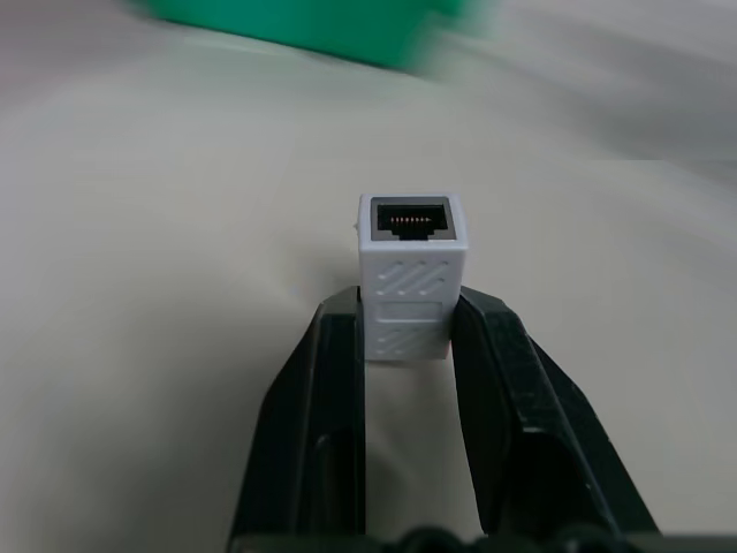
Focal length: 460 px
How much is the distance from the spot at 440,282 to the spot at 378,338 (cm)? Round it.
2 cm.
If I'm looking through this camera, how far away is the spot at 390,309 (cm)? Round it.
9 cm.
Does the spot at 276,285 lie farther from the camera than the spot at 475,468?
Yes.
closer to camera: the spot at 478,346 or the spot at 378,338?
The spot at 478,346.
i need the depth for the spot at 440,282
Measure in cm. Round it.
9 cm.
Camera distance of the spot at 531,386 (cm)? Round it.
6 cm.
